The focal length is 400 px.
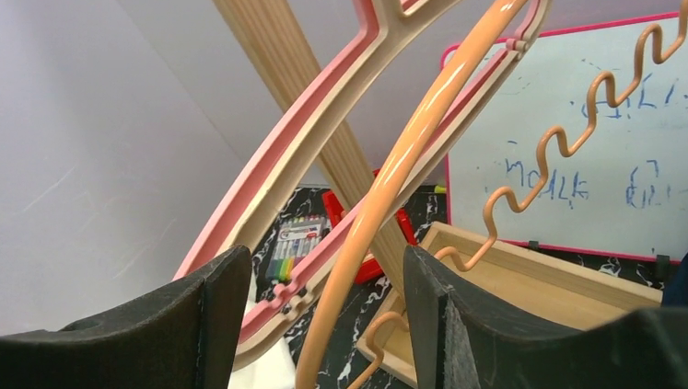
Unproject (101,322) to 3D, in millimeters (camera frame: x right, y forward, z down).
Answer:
(-48, 77, 25)

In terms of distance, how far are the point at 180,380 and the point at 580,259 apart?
612 millimetres

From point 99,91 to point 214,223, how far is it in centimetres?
61.7

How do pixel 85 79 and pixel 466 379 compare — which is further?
pixel 85 79

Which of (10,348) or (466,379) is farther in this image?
(466,379)

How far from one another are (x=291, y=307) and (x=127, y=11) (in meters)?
0.704

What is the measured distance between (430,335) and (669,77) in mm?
522

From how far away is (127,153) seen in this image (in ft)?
2.370

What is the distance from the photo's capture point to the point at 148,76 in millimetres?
752

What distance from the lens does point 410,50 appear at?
0.612 meters

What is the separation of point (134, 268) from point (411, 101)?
589 millimetres

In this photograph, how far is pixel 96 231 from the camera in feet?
2.234

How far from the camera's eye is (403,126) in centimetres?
71.4

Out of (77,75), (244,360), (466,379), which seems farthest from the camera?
(77,75)

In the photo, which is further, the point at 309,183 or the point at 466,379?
the point at 309,183

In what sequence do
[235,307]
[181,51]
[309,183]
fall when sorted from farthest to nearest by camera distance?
1. [309,183]
2. [181,51]
3. [235,307]

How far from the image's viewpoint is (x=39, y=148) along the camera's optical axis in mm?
604

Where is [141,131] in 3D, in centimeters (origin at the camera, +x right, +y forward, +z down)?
(-37.6, 74.4, -11.6)

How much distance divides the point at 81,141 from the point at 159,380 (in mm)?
715

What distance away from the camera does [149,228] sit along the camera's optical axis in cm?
76.8

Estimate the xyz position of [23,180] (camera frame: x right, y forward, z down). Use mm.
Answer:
(-475, 589, -20)

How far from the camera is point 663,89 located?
0.458 m

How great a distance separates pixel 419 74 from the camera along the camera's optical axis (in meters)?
0.631
